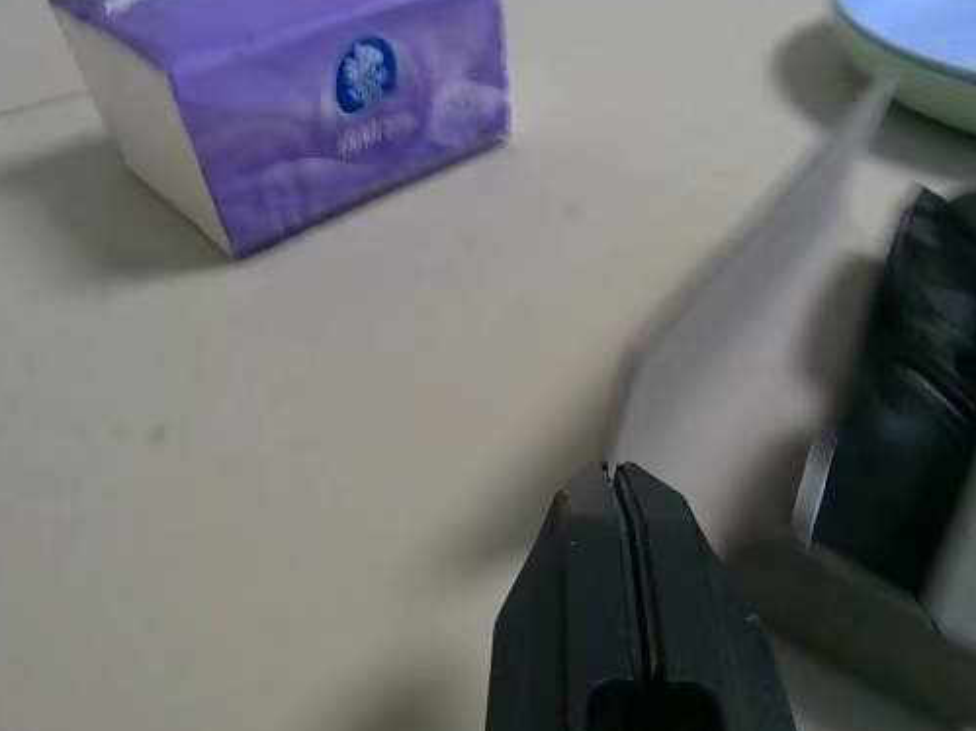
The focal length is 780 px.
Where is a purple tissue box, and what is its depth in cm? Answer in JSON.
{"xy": [288, 94], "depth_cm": 22.7}
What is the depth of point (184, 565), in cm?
17.6
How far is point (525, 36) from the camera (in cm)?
36.6
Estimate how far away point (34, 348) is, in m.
0.23
